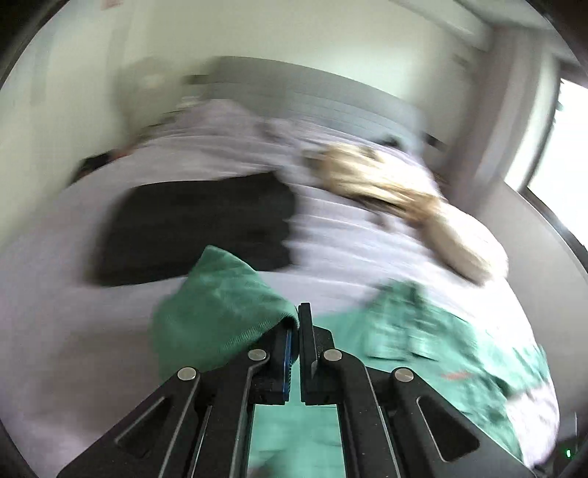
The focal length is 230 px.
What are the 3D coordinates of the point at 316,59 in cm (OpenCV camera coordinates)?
(16.7, -146.5, 127.6)

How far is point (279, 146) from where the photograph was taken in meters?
1.06

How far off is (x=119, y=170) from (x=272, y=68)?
4.291ft

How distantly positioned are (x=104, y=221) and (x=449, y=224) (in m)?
1.01

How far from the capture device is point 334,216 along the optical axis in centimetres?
64.1

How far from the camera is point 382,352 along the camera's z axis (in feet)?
1.07

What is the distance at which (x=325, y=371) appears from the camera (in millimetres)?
72

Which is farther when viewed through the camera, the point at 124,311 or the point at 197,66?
the point at 197,66

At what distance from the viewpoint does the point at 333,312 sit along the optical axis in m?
0.37

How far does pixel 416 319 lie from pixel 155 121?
2141 millimetres

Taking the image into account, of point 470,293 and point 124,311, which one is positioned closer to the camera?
point 124,311

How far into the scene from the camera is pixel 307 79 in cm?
126.8

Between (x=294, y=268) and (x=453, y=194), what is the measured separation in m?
1.87

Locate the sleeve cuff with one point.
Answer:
(221, 305)

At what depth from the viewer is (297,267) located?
0.42 meters

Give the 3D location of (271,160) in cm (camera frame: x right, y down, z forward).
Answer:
(-9.5, -37.0, 88.6)

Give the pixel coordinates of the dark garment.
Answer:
(191, 228)

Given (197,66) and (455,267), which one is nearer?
(455,267)

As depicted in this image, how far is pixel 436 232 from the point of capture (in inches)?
27.08
